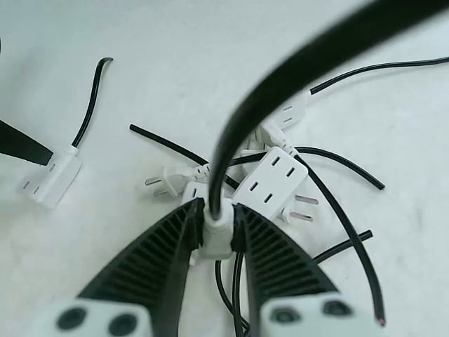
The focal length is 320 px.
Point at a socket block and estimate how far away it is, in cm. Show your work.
Position in the image: (270, 181)
Edges: (253, 170), (290, 199)
Size in the image = √((290 − 253)² + (199 − 170)²) = 47 px
Actual size ≈ 2.9 cm
Depth = focal length × actual size / size in the image = 320 × 2.9 / 47 = 19.7 cm
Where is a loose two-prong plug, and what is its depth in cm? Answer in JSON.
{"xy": [169, 184], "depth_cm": 23.6}
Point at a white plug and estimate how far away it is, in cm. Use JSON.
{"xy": [214, 235], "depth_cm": 12.2}
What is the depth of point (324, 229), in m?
0.216
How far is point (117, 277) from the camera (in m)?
0.087
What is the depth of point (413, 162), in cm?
22.6
